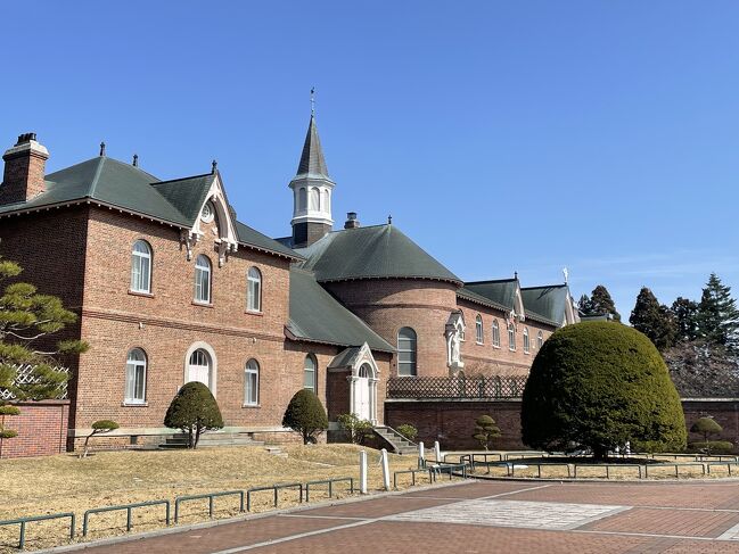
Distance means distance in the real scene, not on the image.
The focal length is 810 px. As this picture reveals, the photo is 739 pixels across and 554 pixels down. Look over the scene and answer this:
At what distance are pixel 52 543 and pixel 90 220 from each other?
1481 centimetres

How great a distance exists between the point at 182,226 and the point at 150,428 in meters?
6.95

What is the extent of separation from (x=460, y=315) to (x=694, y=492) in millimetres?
25404

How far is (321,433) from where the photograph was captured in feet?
118

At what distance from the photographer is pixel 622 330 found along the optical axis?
26.2 metres

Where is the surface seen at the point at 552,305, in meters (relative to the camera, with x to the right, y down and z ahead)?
(14.79, 2.30, 65.24)

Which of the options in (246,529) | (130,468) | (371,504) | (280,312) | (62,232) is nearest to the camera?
(246,529)

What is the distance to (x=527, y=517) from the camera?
14.4 meters

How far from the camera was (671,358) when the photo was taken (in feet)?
249

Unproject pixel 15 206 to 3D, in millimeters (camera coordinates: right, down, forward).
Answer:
(-11594, -2311, 26493)

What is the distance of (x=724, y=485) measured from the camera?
2071 cm

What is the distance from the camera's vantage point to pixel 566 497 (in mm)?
17762

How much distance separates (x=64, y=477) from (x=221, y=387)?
10.8 m

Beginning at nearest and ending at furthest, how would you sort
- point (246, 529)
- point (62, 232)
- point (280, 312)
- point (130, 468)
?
1. point (246, 529)
2. point (130, 468)
3. point (62, 232)
4. point (280, 312)

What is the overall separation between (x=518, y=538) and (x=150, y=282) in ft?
60.7

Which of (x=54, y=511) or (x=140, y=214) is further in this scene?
(x=140, y=214)

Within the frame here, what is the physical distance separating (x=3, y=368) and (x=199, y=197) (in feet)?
36.1

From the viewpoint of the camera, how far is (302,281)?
140 feet

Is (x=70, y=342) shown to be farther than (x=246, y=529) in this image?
Yes

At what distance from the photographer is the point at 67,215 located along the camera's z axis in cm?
2555

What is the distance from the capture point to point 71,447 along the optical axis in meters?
23.9

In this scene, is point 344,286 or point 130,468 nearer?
point 130,468

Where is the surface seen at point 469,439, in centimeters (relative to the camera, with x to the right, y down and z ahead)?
(479, 779, 3868)
